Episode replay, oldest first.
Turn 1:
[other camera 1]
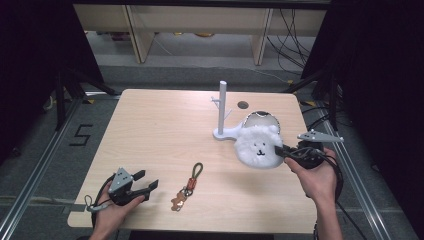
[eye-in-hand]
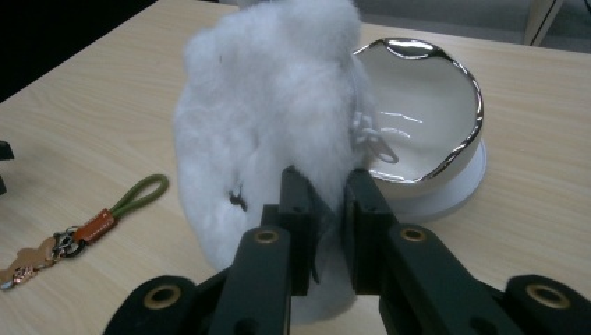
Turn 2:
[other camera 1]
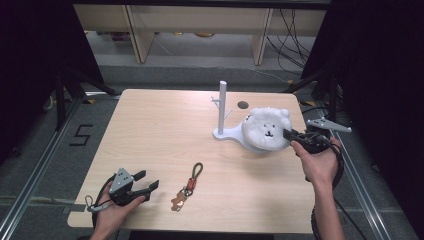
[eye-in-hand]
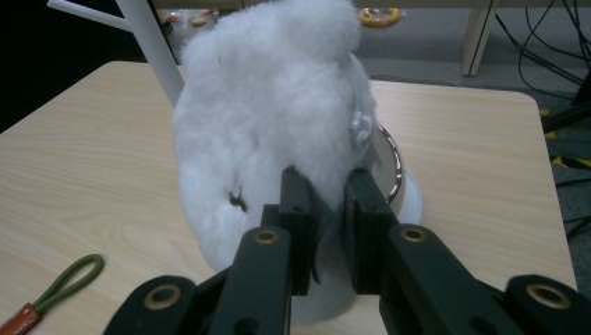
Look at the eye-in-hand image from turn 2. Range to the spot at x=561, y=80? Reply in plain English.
1372 millimeters from the camera.
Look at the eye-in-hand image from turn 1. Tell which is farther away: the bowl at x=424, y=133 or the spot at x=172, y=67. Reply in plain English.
It would be the spot at x=172, y=67.
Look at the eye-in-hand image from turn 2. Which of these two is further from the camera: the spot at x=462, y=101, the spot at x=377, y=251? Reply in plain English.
the spot at x=462, y=101
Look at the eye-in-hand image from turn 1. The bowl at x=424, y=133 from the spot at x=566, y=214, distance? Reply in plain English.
Roughly 173 millimeters in a straight line.
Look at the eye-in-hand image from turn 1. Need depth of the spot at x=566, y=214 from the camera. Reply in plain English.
About 258 millimeters.
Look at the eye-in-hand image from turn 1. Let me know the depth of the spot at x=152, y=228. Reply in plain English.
304 millimeters or so.
